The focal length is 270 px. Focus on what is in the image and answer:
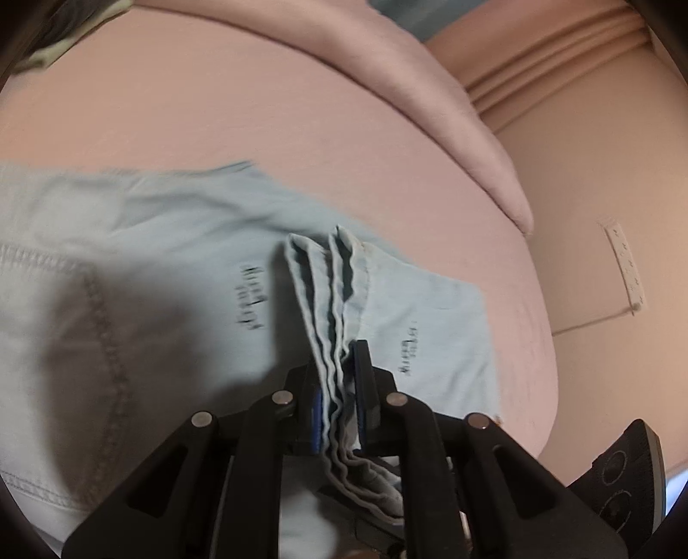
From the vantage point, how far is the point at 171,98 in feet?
0.434

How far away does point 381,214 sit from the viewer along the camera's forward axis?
243mm

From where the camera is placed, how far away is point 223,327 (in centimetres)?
11.9

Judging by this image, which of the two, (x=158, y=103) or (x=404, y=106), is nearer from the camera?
(x=158, y=103)

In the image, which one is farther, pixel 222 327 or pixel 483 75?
pixel 483 75

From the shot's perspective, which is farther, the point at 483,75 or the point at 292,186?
the point at 483,75

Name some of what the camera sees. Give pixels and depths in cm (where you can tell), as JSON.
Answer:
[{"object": "white power strip", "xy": [624, 267]}, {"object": "pink bed sheet", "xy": [215, 108], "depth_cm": 15.7}]

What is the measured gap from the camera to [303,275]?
14.1cm

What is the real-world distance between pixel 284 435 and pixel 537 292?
81.3 centimetres

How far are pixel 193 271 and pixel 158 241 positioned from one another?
0.086 feet

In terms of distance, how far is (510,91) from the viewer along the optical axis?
0.953 metres

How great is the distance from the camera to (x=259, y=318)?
0.429ft

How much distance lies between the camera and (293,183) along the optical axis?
0.187 metres

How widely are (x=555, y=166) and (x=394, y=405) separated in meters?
1.502

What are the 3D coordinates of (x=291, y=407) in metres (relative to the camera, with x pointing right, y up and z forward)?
(-0.018, -0.040, 0.078)

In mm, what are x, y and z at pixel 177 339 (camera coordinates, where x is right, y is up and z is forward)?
(-80, -27, 106)

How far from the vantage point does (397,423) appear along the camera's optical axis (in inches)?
2.81

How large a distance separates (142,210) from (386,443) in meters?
0.153
